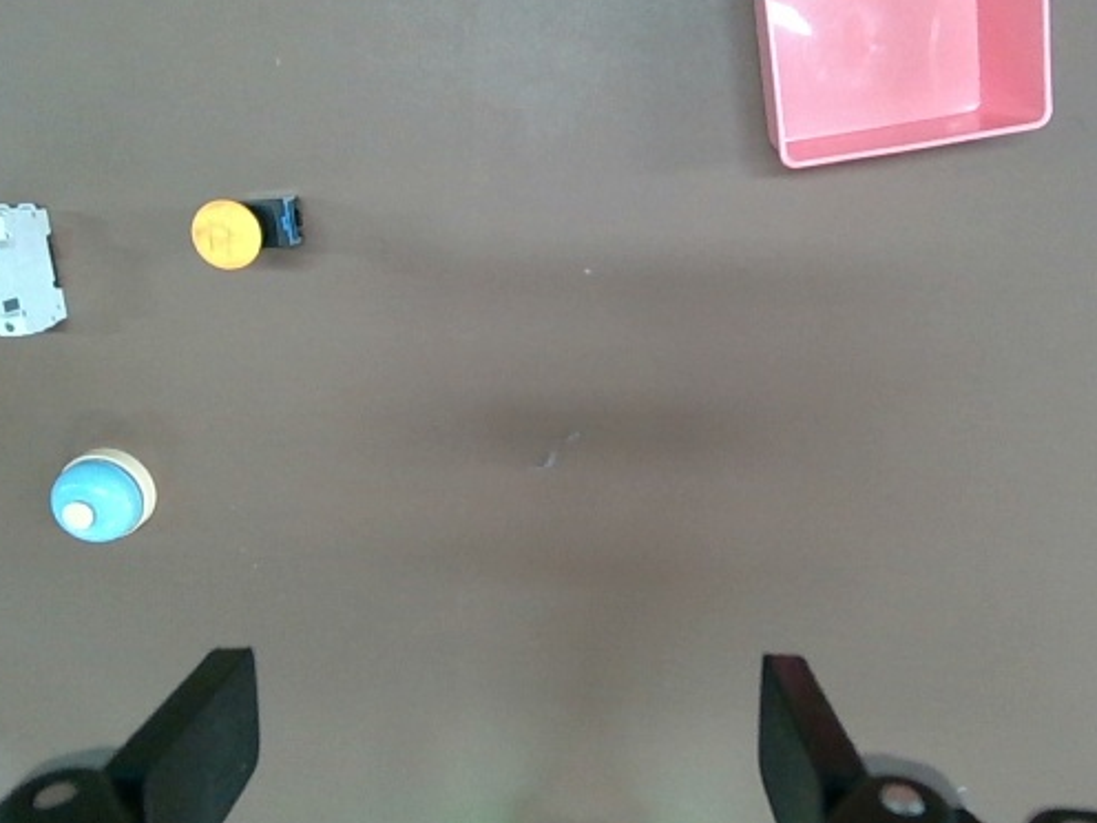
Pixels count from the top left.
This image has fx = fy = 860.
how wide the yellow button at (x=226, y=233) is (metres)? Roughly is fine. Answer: 0.04
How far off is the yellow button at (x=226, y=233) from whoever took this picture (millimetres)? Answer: 476
